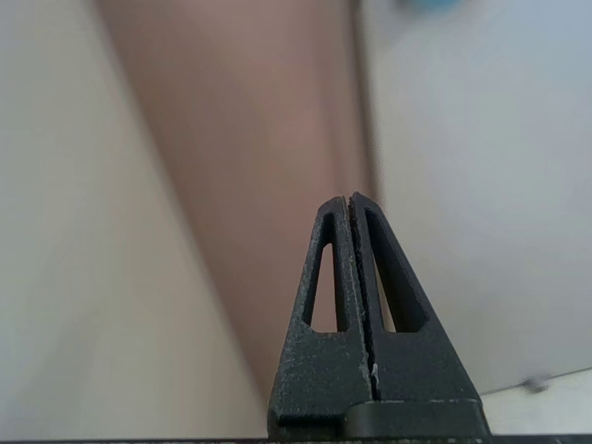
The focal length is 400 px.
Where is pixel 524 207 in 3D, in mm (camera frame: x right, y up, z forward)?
(366, 23, 625)

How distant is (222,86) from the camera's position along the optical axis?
1.823 ft

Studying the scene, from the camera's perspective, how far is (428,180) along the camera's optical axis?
1.934ft

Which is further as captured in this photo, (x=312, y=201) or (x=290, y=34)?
(x=312, y=201)

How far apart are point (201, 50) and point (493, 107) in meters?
0.396

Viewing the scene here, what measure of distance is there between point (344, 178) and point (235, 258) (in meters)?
0.240

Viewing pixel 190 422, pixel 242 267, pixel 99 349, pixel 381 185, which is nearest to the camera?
pixel 99 349

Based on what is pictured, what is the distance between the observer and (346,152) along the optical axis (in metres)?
0.593

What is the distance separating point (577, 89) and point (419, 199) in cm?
25.5

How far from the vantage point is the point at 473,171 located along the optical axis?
1.918 ft

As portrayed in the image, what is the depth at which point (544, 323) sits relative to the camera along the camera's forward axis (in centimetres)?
77.7

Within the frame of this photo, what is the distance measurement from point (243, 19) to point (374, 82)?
0.603ft

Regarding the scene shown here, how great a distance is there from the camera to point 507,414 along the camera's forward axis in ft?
2.768

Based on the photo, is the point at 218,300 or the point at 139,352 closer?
the point at 139,352

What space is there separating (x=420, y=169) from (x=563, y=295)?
1.404ft

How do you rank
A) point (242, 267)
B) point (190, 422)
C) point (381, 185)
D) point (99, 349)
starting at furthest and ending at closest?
point (242, 267) → point (381, 185) → point (190, 422) → point (99, 349)

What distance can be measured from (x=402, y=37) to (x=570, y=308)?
2.076 ft

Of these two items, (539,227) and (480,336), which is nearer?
(539,227)

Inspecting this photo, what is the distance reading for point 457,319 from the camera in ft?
2.468

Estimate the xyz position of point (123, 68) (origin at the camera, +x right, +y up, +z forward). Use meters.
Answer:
(-0.226, 0.201, 0.537)

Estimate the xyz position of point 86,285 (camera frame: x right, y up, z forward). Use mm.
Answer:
(-165, -50, 321)

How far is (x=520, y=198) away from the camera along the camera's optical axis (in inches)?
24.24

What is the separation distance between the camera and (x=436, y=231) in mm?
639
